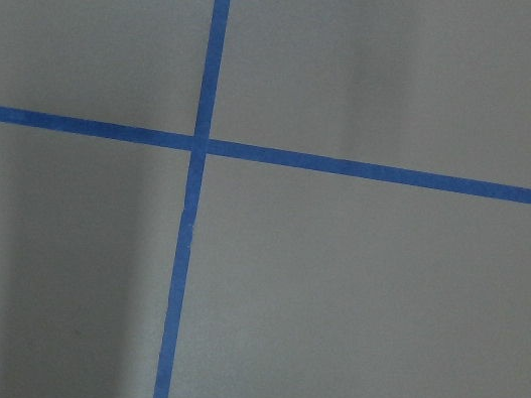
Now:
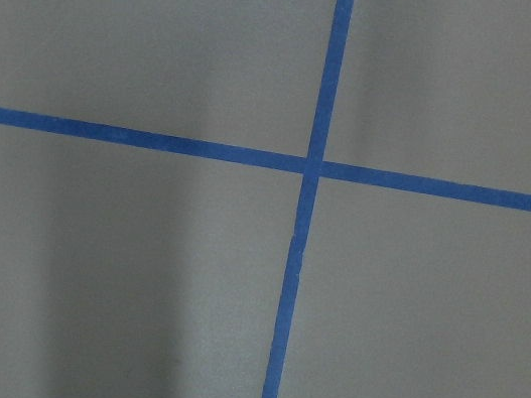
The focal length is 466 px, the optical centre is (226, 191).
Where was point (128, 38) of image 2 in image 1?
[24, 25]
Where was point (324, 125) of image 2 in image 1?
[209, 106]
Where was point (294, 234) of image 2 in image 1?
[185, 208]
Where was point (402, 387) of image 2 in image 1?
[289, 351]
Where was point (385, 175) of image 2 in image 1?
[266, 152]
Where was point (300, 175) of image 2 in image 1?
[189, 152]
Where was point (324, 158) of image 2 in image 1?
[210, 136]
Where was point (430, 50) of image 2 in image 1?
[303, 37]
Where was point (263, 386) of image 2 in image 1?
[159, 353]
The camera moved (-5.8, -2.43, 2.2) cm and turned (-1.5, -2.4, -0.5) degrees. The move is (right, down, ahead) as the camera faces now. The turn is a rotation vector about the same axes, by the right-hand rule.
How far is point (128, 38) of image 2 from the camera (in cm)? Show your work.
Match in image 1: (24, 25)
Lens distortion: small
With the camera's turn undone = (24, 25) rotated by (1.5, 2.4, 0.5) degrees = (46, 12)
Shift in x = 46 - 128 = -82 px
Pixels from centre = 46 - 226 = -180 px
Depth = (focal length · move right - pixels from centre · move ahead) / shift = (466 · (-5.8) - (-180) · 2.2) / (-82) = (-2702.8 - (-396)) / (-82) = -2306.8 / (-82) = 28.1 cm
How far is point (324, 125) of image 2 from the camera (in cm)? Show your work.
Match in image 1: (209, 106)
Lens distortion: small
With the camera's turn undone = (209, 106) rotated by (1.5, 2.4, 0.5) degrees = (229, 93)
Shift in x = 229 - 324 = -95 px
Pixels from centre = 229 - 226 = 3 px
Depth = (focal length · move right - pixels from centre · move ahead) / shift = (466 · (-5.8) - 3 · 2.2) / (-95) = (-2702.8 - 6.6) / (-95) = -2709.4 / (-95) = 28.5 cm
